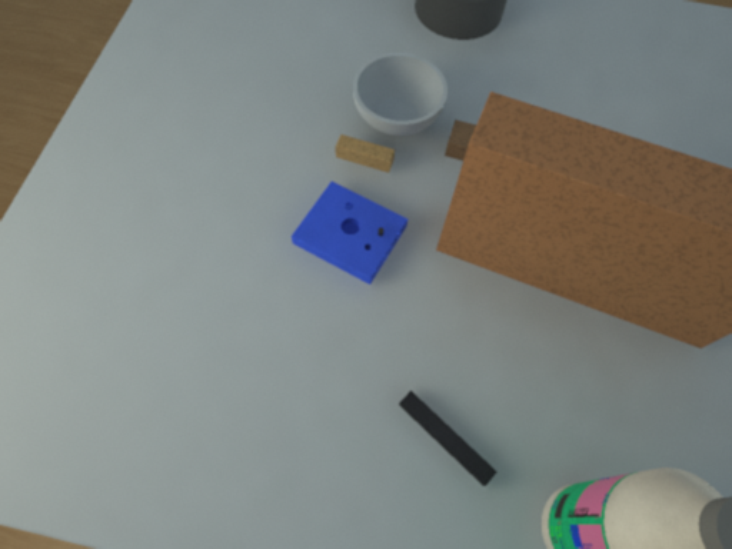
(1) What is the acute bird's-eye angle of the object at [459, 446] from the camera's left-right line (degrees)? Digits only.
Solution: 44
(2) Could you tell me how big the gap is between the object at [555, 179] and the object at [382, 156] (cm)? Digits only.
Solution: 7.1
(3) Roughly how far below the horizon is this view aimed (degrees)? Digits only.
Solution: 65
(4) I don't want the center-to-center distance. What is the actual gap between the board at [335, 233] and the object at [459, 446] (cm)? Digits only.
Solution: 9.9
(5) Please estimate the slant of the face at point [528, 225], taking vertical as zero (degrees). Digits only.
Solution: 0
